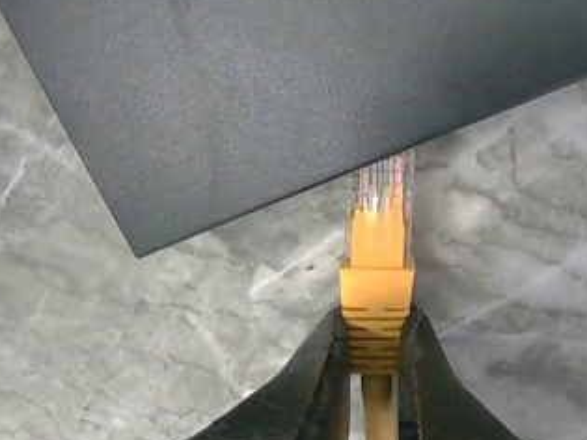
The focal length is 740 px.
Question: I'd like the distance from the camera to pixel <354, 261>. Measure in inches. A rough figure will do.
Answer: 5 in

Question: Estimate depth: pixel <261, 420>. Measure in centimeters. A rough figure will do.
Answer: 9 cm

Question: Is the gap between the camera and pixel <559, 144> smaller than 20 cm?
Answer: yes

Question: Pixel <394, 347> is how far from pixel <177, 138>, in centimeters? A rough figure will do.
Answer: 5 cm

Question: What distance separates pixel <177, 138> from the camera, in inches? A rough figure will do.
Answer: 5 in

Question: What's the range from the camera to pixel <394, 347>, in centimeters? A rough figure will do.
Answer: 12 cm

